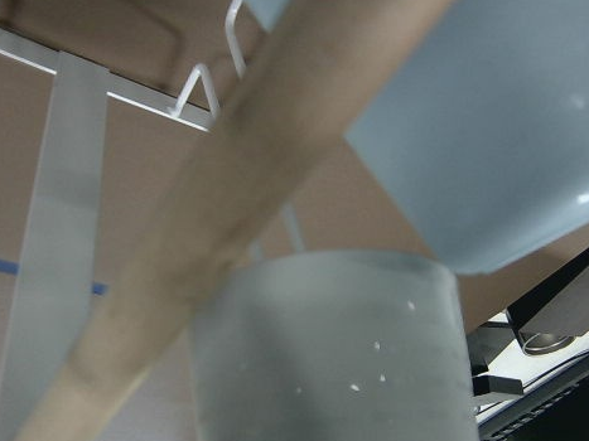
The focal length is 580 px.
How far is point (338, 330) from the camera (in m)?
0.107
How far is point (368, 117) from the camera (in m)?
0.111
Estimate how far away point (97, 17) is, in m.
0.226
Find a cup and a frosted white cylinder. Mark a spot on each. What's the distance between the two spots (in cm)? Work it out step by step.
Cup: pixel (524, 88), depth ≈ 9.1 cm
Frosted white cylinder: pixel (334, 415), depth ≈ 10.4 cm
Difference across the image ≈ 6.2 cm
Depth difference = 10.4 − 9.1 = 1.3 cm
Straight-line distance = √(difference across the image² + depth difference²) = √(6.2² + 1.3²) = 6.3 cm
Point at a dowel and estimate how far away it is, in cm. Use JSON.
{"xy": [247, 226], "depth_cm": 7.2}
